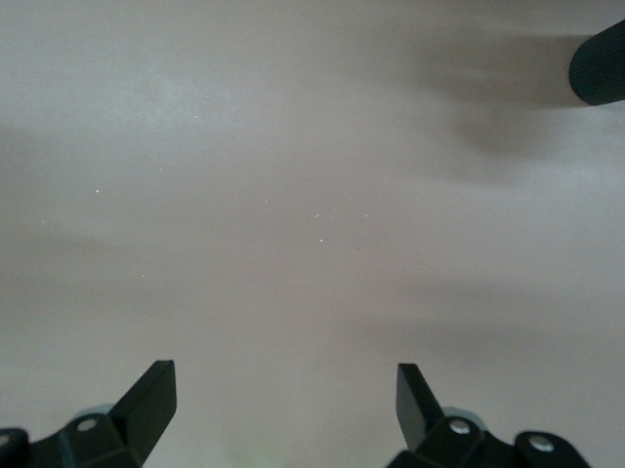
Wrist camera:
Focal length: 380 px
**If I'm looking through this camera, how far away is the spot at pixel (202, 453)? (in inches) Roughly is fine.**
26 in.

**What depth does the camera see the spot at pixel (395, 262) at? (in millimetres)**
584 mm.

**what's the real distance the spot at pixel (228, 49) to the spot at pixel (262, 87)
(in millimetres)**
72 mm.

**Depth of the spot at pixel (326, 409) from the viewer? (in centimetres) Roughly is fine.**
63 cm.

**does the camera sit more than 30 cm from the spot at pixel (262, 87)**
Yes.

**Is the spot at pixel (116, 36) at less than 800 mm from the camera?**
Yes.

